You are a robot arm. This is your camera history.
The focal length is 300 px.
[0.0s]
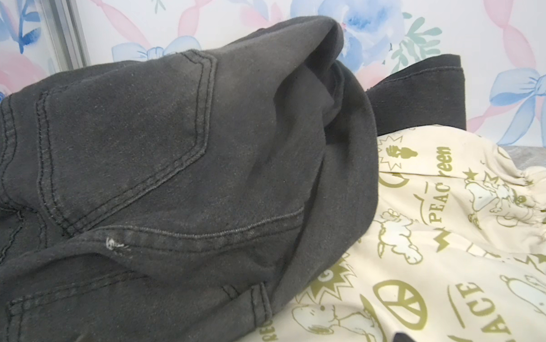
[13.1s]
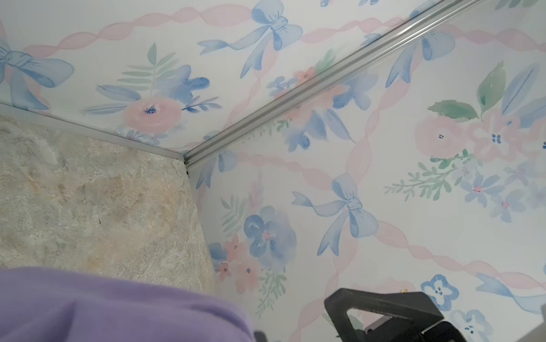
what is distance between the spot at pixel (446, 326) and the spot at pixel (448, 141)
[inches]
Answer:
21.6 inches
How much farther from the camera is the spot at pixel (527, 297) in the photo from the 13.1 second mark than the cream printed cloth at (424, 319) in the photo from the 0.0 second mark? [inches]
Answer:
16.5 inches
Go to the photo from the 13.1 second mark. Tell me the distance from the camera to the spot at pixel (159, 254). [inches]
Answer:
23.2 inches
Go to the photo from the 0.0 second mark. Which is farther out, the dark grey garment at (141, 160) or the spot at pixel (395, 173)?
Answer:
The spot at pixel (395, 173)
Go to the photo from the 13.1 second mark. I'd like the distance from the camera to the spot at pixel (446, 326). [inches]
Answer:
8.4 inches
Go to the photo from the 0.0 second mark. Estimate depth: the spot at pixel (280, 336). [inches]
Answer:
6.4 inches
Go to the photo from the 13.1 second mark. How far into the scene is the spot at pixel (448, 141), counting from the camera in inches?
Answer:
26.8 inches
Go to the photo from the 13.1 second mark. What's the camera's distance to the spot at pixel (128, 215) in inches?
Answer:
21.9 inches
